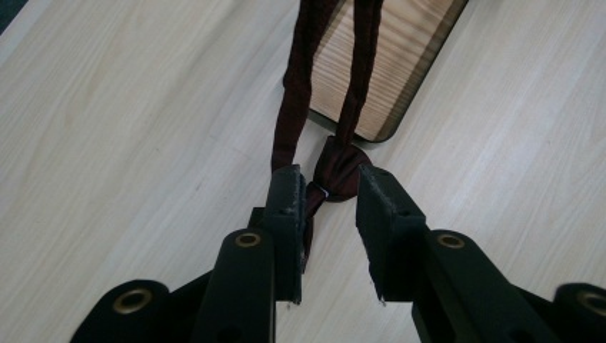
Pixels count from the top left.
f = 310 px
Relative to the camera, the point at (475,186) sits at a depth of 0.27 m.
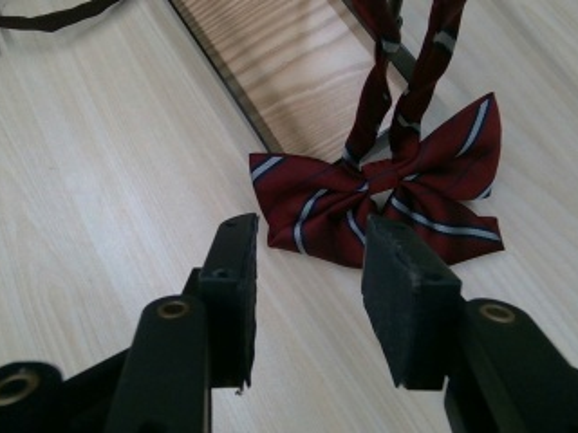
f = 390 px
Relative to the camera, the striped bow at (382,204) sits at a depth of 0.22 m.
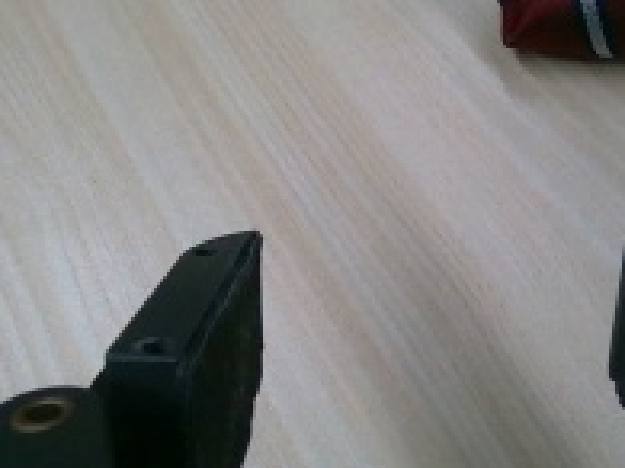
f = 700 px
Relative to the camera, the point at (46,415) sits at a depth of 0.07 m.
